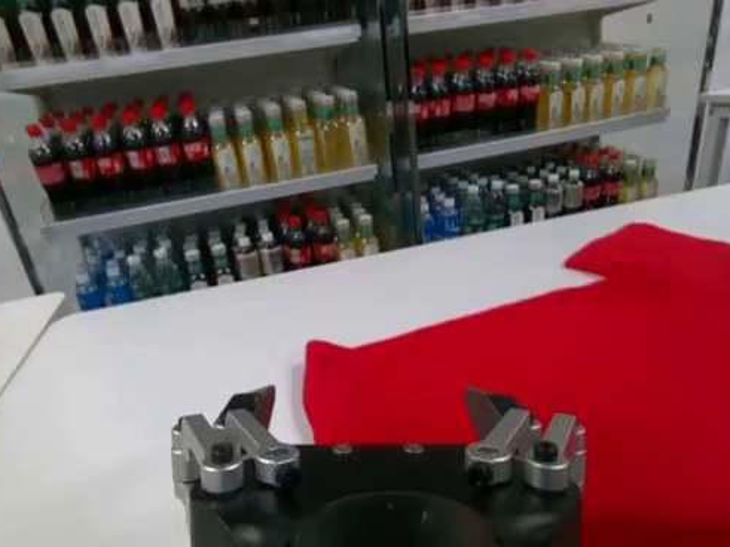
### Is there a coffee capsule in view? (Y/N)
N

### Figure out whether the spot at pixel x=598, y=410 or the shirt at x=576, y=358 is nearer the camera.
That's the spot at pixel x=598, y=410.

